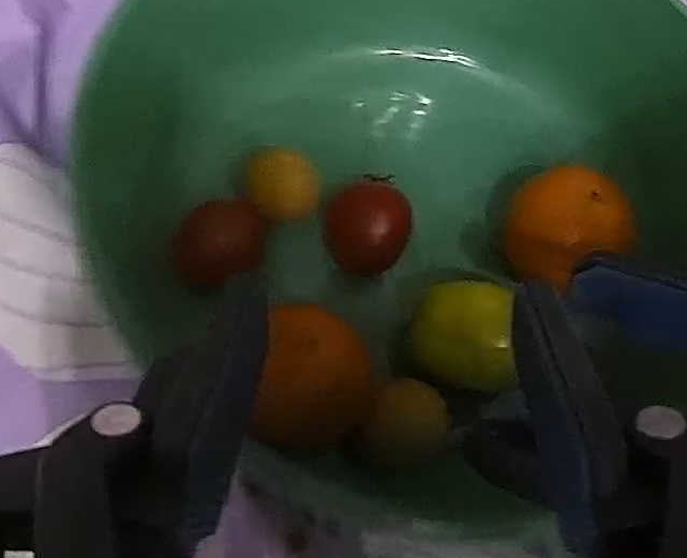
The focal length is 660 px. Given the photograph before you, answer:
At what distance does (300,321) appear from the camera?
179 mm

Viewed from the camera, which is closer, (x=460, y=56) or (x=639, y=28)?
(x=639, y=28)

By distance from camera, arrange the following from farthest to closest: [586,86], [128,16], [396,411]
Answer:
[586,86], [396,411], [128,16]

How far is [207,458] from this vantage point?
8.5cm

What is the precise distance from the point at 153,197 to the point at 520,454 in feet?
0.430

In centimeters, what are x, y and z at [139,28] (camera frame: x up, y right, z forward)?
(6.6, -5.7, 16.4)

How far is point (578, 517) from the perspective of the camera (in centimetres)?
7.7

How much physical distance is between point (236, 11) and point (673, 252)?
0.172m

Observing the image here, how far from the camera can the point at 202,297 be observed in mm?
199

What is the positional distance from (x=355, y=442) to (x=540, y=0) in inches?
6.74

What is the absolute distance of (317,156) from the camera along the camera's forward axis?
23.0 cm

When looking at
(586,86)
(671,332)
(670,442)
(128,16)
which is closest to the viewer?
(670,442)

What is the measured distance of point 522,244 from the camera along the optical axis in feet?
0.681

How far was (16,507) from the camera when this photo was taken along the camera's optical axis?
0.073 m

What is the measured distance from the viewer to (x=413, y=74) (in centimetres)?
24.5

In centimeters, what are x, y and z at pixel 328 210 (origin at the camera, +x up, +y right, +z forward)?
(2.2, -0.5, 21.5)

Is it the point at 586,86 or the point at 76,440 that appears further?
the point at 586,86

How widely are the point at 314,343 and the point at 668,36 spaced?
0.159m

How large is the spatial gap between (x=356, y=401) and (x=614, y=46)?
6.23 inches

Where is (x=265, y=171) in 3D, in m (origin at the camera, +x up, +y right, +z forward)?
(0.034, -0.025, 0.210)

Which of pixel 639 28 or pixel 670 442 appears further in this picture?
pixel 639 28

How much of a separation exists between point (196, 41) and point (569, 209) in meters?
0.130

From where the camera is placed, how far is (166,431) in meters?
0.083
